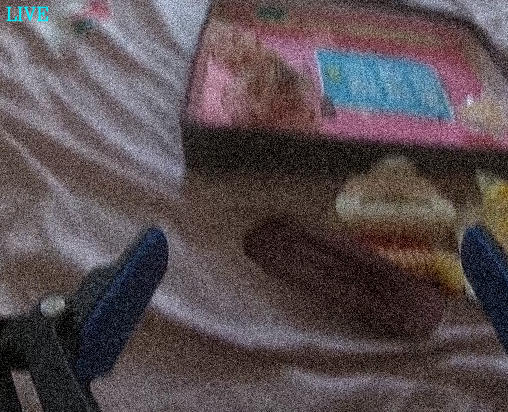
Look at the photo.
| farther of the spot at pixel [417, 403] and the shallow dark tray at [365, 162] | shallow dark tray at [365, 162] |
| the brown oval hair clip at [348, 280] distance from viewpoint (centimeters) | 16.7 |
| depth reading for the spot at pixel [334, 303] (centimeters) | 17.3 |
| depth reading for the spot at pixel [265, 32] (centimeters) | 31.8 |
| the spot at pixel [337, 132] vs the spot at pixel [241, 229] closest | spot at pixel [241, 229] |
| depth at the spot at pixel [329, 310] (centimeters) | 17.2 |
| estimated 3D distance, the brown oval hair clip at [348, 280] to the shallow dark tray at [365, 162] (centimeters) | 8.1 |
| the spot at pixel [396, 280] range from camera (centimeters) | 16.3 |
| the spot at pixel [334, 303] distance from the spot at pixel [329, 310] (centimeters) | 0.4 |
